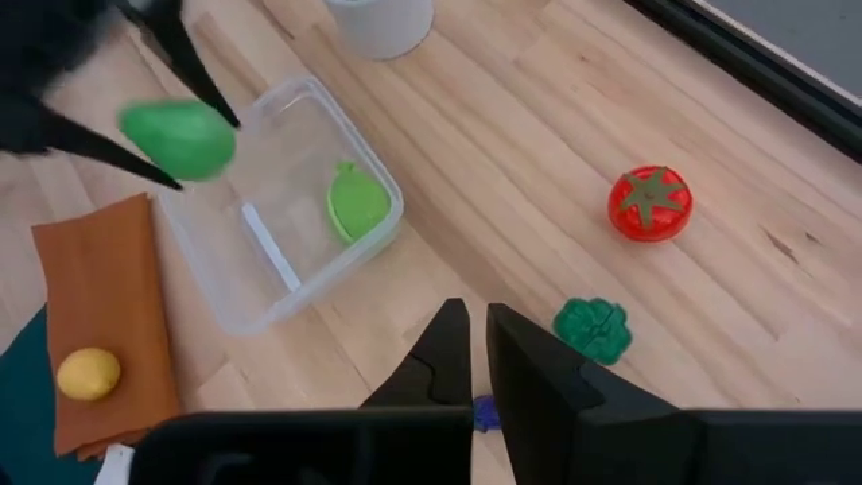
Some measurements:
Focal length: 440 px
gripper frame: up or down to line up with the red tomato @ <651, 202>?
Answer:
down
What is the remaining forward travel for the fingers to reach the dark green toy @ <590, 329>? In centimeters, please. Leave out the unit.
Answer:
15.0
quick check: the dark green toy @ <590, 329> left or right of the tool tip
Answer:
right
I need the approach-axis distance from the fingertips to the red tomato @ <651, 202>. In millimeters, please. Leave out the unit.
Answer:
195
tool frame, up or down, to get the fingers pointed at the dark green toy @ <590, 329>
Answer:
down
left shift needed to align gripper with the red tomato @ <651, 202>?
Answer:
no
